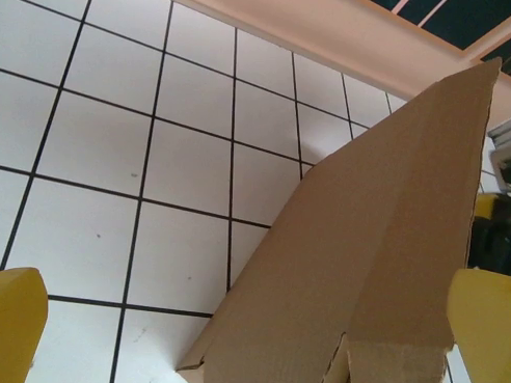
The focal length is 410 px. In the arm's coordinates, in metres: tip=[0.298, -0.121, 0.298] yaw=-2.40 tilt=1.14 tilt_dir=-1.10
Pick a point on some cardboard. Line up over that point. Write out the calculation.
Cardboard: at (337, 302)
Where the gripper would land: (47, 377)
Offset right in the picture ≈ 0.118 m
Offset up in the picture ≈ 0.030 m
Picture right, in the arm's axes = (cos(yaw), sin(yaw)) = (cos(-2.40), sin(-2.40)) = (-0.737, -0.675)
Picture up, in the arm's axes = (-sin(yaw), cos(yaw)) = (0.675, -0.737)
Move = offset right × picture right + offset up × picture up = 0.118 × (-0.737, -0.675) + 0.030 × (0.675, -0.737) = (-0.067, -0.102) m
Target = tip + move = (0.298, -0.121) + (-0.067, -0.102) = (0.231, -0.223) m
Length of the move = √((-0.067)² + (-0.102)²) = 0.122 m
Lined up to begin with (within 0.02 m)? 0.122 ≥ 0.02, so no
